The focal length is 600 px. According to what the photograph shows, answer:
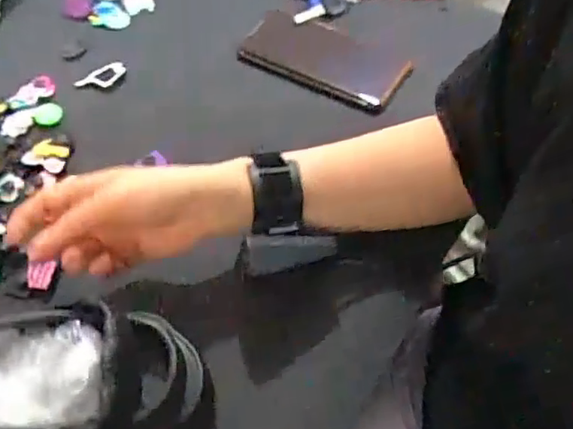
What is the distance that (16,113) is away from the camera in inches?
22.90

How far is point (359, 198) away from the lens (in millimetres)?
452

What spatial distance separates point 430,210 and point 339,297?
10.0 cm

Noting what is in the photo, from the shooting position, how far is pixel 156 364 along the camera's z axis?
38.3 centimetres

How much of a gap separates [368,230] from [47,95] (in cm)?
34.5

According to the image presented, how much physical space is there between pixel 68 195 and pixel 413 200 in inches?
9.87

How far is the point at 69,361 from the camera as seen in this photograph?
0.335 meters

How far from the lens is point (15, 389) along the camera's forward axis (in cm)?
33.1

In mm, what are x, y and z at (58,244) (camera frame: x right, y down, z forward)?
(-152, 21, 408)

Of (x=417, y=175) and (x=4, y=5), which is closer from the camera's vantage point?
(x=417, y=175)

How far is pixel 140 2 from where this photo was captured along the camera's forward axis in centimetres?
66.5

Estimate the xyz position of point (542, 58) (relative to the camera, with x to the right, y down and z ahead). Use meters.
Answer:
(0.175, -0.106, 0.412)

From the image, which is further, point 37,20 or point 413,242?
point 37,20

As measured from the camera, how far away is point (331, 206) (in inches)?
17.49

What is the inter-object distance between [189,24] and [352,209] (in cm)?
32.5

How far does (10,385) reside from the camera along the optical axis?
13.04 inches

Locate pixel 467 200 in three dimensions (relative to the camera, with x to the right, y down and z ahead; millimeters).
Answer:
(143, -11, 471)

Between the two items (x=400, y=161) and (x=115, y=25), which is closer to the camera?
(x=400, y=161)

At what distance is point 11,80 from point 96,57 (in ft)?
0.290

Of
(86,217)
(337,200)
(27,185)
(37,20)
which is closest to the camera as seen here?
(86,217)

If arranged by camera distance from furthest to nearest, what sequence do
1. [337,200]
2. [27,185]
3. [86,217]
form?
1. [27,185]
2. [337,200]
3. [86,217]

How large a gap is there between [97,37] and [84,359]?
0.420 m

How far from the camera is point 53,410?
1.097ft
